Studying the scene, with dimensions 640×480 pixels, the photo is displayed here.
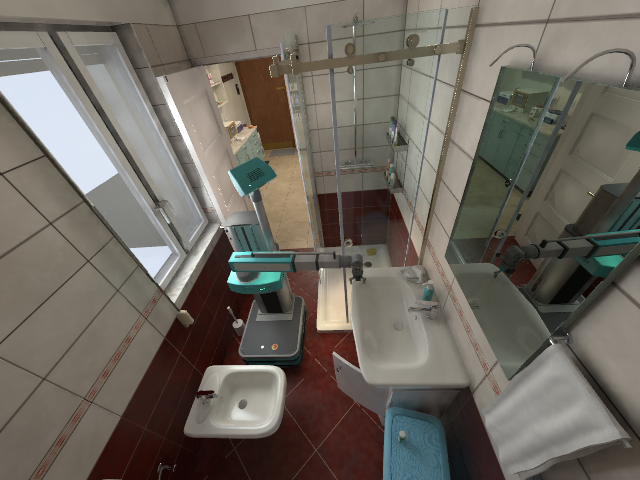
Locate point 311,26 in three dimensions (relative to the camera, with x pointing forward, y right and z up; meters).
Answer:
(1.732, -0.060, 1.511)

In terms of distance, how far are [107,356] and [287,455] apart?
1260mm

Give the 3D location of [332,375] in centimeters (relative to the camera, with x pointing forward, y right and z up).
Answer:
(195.0, 10.0, -108.0)

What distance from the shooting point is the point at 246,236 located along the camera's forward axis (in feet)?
5.20

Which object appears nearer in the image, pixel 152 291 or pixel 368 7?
pixel 152 291

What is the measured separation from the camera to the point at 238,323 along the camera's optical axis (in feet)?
7.36

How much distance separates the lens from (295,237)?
11.028 ft

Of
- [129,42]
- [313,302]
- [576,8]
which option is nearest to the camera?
[576,8]

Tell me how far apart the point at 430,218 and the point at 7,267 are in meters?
1.78

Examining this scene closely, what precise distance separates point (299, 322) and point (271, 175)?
50.52 inches

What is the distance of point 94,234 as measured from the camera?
1.08 meters

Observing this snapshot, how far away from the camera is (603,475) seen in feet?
1.71

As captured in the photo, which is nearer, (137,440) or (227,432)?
(137,440)

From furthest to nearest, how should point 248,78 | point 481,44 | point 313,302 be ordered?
point 248,78
point 313,302
point 481,44

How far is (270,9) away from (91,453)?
2634 mm

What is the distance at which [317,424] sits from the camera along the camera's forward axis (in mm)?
1715

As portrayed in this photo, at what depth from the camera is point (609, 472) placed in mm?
509

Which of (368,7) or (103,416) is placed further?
(368,7)

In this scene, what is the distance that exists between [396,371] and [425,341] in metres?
0.23

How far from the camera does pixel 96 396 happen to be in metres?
1.05

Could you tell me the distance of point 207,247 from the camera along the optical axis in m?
1.96

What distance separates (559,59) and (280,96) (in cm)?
580.8

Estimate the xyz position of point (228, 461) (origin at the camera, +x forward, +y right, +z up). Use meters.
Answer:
(1.613, -0.603, -1.460)
